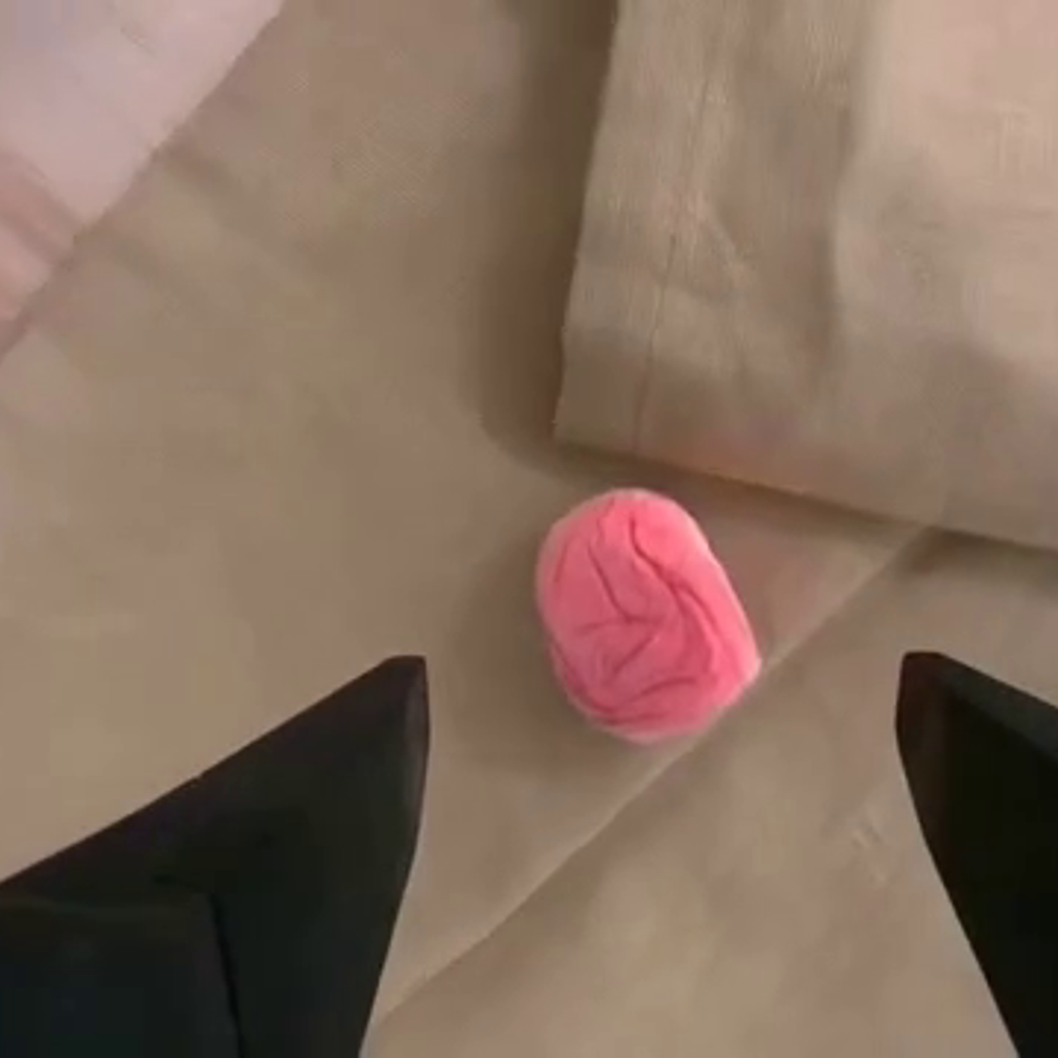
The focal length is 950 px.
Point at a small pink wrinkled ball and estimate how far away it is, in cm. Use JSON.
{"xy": [642, 612], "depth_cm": 13.0}
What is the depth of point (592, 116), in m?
0.127
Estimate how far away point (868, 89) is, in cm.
12.6
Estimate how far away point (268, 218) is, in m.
0.127
